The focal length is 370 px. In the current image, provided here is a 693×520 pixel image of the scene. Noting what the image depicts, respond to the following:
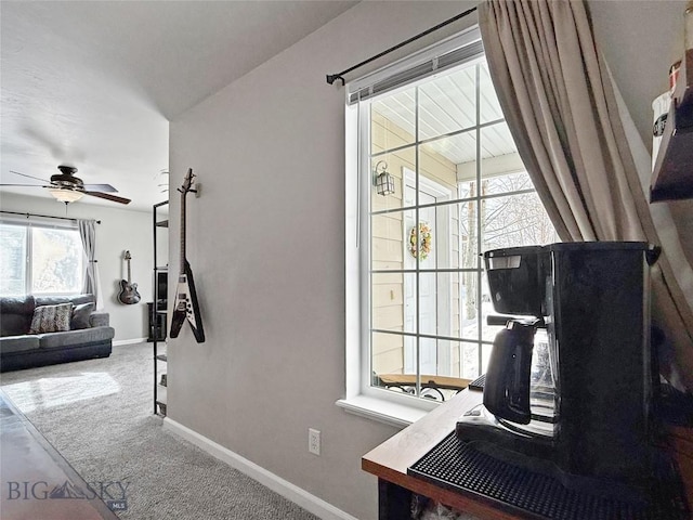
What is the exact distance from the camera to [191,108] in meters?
2.79

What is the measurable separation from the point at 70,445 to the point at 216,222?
6.26ft

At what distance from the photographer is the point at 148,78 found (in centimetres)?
237

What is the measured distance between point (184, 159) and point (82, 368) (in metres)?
3.77

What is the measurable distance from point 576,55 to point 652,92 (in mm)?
233

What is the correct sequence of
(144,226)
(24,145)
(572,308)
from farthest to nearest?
(144,226) > (24,145) > (572,308)

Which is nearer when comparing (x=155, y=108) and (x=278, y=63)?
(x=278, y=63)

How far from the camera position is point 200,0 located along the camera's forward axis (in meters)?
1.70

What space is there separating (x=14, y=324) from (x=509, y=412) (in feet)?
22.0

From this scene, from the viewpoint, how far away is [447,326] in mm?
1639

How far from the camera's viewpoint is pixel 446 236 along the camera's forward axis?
5.46 ft

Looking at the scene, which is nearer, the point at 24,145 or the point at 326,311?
the point at 326,311

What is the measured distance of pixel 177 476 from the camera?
2.21 meters

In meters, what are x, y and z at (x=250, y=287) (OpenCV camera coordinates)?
(-0.59, 0.17, 2.26)

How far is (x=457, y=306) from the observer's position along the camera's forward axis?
160cm

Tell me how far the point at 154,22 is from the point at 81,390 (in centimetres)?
384

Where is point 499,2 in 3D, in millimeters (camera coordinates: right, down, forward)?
(520, -873, 1241)

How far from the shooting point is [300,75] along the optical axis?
2.00 metres

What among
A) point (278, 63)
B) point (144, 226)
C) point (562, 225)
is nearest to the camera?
point (562, 225)

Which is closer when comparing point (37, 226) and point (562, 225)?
point (562, 225)

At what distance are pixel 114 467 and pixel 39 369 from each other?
11.9 ft

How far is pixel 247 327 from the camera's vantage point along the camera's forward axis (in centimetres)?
228

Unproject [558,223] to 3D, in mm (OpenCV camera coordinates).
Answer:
(658, -113, 1137)
